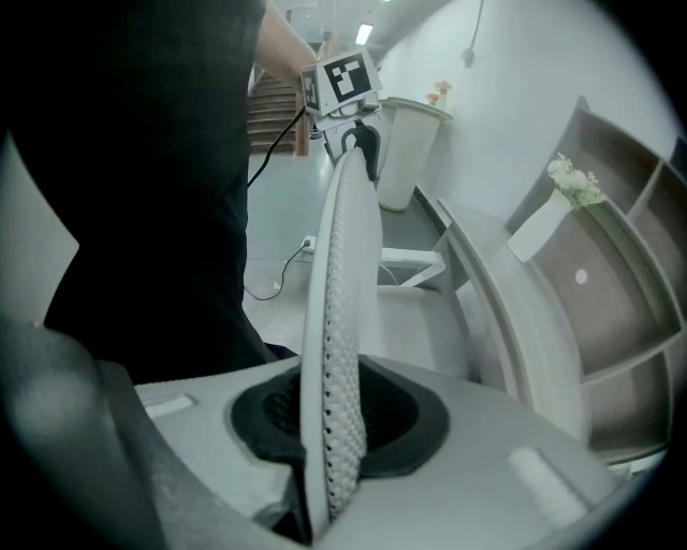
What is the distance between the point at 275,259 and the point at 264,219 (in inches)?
15.18

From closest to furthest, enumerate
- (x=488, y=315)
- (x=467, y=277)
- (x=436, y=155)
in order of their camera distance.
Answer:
(x=488, y=315)
(x=467, y=277)
(x=436, y=155)

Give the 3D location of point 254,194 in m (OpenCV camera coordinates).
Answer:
(-0.751, -0.665, 1.185)

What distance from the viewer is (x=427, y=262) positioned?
56.1 cm

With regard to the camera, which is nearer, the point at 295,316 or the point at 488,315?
the point at 488,315

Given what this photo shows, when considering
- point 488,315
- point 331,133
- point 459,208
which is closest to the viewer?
point 331,133

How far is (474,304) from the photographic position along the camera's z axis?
70.3 cm

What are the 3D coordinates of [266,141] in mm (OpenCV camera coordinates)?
(-1092, -1873, 1777)

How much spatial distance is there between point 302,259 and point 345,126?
70.3 centimetres

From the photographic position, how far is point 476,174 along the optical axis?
74.1 centimetres

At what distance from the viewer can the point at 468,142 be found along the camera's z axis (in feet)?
2.42

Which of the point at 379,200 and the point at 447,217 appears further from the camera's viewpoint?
the point at 379,200

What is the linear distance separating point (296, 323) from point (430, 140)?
144.0 centimetres

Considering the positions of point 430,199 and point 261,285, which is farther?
point 430,199

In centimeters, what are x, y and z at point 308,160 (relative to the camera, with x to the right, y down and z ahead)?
(-44.4, -141.6, 175.9)

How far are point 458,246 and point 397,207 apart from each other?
0.89 metres

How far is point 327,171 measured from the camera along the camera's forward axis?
1579 mm

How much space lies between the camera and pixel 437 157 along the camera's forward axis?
108.0 centimetres

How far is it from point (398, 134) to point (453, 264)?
2.920 ft

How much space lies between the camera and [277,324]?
0.87 m

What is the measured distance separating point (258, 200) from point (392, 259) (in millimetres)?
1175

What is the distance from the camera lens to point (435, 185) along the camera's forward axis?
1.16 meters

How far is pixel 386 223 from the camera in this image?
109.9cm
